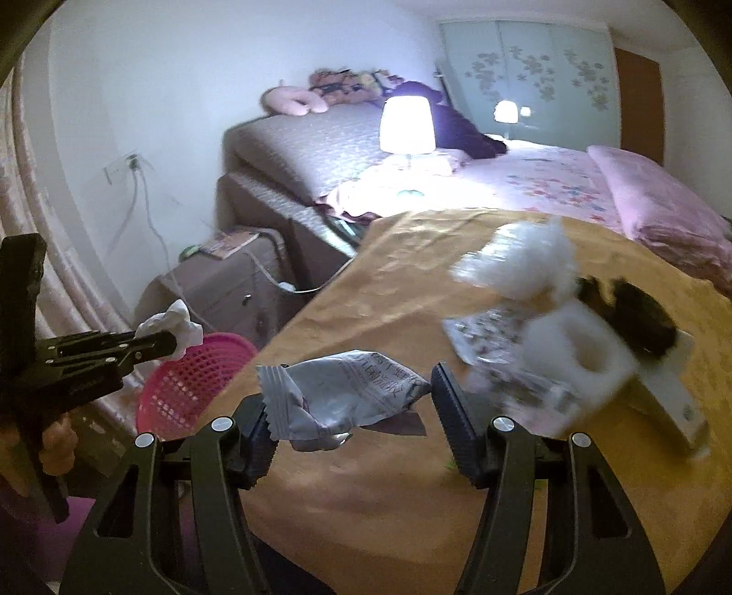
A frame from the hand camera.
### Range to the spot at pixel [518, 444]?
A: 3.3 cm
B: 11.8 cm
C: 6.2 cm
C: 6.2 cm

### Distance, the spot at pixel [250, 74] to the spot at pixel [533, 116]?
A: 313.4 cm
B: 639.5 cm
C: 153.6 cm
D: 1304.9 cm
A: 313.4 cm

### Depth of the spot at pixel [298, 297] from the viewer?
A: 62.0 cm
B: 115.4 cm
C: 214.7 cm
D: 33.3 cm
B: 115.4 cm

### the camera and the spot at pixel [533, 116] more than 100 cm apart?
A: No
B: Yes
B: Yes

